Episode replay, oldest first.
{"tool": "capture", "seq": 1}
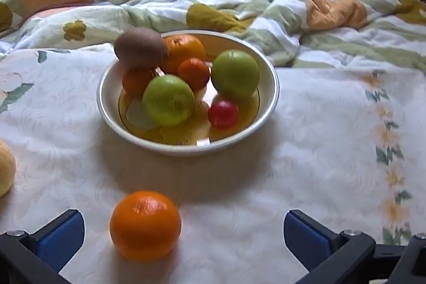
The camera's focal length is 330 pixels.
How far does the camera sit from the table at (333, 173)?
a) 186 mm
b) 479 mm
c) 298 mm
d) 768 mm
c
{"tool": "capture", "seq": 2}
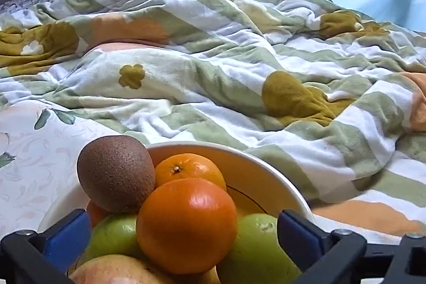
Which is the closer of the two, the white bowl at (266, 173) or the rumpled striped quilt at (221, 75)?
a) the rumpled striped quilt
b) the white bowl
b
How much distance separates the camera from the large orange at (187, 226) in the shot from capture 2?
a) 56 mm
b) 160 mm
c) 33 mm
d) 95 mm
b
